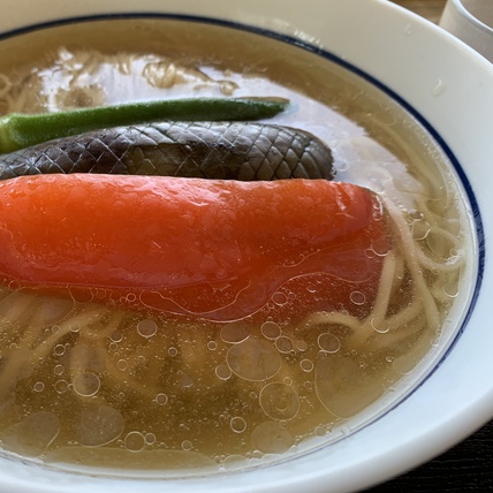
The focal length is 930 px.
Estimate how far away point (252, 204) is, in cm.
24.7
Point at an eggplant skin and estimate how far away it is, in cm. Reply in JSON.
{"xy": [159, 153], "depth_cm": 25.9}
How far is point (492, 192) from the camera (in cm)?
25.9
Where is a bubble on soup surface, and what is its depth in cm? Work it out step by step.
Pixel: (344, 386)
Opposite edges: (316, 363), (369, 404)
Size in pixels = √((369 - 316)² + (404 - 363)²) = 67 px
Real size ≈ 1.7 cm
Depth = focal length × real size / size in pixels = 930 × 1.7 / 67 = 23.6 cm
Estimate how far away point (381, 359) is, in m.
0.238
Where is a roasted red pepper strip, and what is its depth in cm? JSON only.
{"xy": [181, 240], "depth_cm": 24.0}
